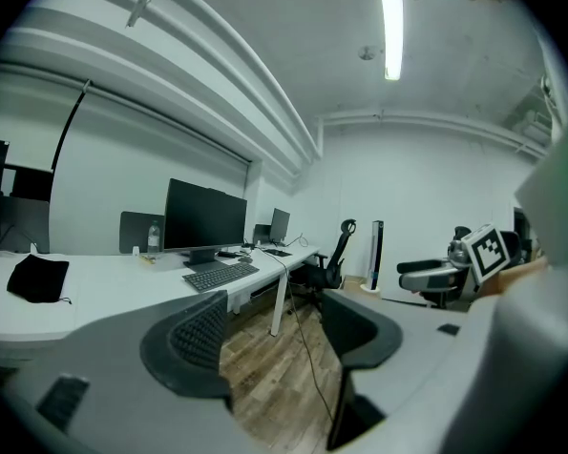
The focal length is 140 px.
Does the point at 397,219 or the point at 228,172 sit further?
the point at 397,219

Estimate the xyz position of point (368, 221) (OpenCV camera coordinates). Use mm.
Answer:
(1322, -72, 2075)

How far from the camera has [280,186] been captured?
2.18 meters

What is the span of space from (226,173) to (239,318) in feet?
5.34

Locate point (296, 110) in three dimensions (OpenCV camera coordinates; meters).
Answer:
(0.225, -1.963, 2.004)

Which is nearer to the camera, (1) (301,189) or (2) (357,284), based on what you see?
(2) (357,284)

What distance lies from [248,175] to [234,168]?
0.733ft

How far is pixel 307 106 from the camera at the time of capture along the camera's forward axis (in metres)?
2.04

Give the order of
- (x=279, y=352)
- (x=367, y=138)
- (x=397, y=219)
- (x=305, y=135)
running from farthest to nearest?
1. (x=367, y=138)
2. (x=397, y=219)
3. (x=305, y=135)
4. (x=279, y=352)

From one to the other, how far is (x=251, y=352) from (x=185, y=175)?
163.0 cm

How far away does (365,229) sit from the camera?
2097 millimetres

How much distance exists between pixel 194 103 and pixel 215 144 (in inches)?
18.65

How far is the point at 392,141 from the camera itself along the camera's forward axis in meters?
1.89

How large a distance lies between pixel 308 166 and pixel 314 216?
0.96 metres

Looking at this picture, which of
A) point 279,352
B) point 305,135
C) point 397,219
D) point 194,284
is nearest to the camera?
point 194,284

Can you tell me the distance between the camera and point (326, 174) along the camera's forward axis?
2393 mm

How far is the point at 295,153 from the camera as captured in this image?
222.5 cm

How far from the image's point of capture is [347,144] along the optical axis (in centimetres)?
224.3

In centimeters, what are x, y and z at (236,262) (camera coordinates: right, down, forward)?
(-32.8, 25.0, 95.5)

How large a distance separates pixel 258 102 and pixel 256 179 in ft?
2.90

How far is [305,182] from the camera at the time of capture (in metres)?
2.55

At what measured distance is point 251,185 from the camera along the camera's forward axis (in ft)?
5.64
